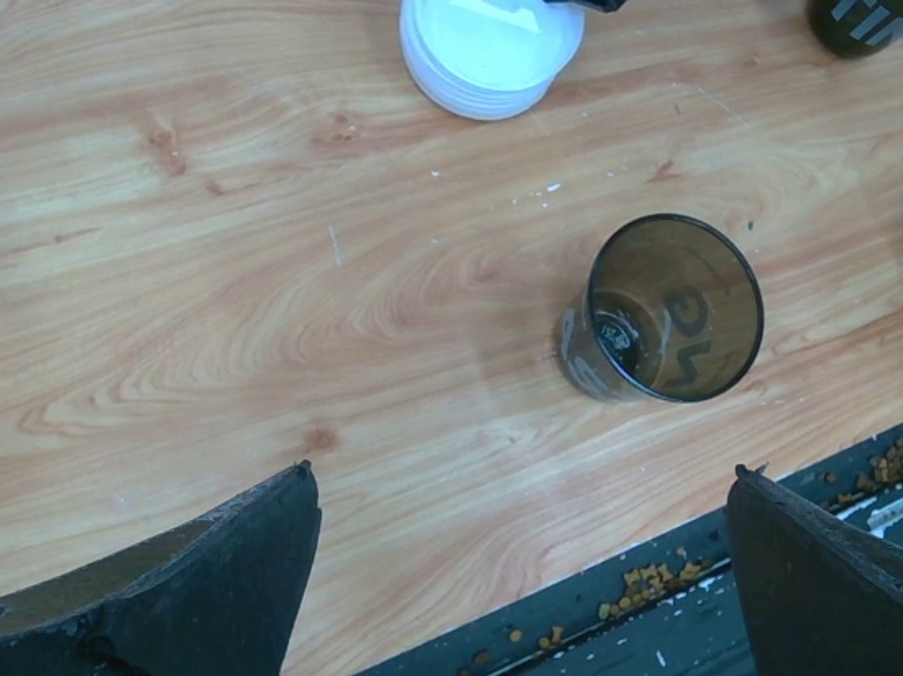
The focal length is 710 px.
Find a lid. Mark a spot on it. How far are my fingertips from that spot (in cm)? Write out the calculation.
Where the fingertips would meet: at (521, 484), depth ≈ 14.9 cm
Lid: at (503, 41), depth ≈ 38.2 cm
Forward = object depth - fingertip depth = 38.2 - 14.9 = 23.3 cm
Right of the fingertips ≈ -1.2 cm
Down from the fingertips ≈ -21.2 cm
Total distance = √(forward² + right² + down²) = √(23.3² + (-1.2)² + (-21.2)²) = 31.5 cm
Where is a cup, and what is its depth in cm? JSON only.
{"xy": [662, 324], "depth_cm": 40.6}
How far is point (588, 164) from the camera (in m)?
0.428
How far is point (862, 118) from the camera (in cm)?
49.5
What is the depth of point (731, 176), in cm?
45.6
